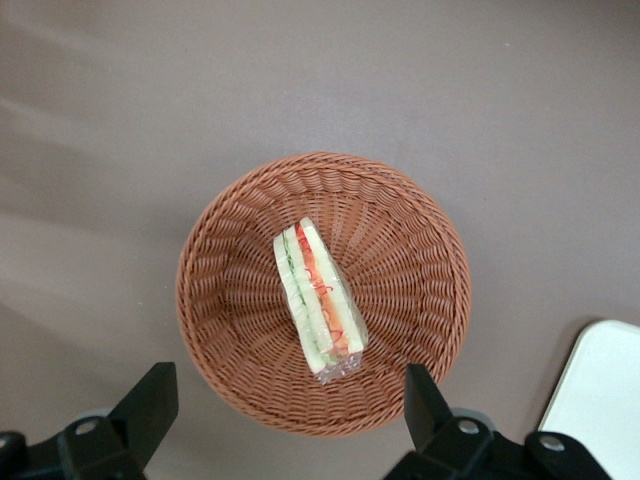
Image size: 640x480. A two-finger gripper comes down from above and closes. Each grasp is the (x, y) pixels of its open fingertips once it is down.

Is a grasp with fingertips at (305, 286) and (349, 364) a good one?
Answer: No

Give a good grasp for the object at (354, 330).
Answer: [[288, 347], [368, 304]]

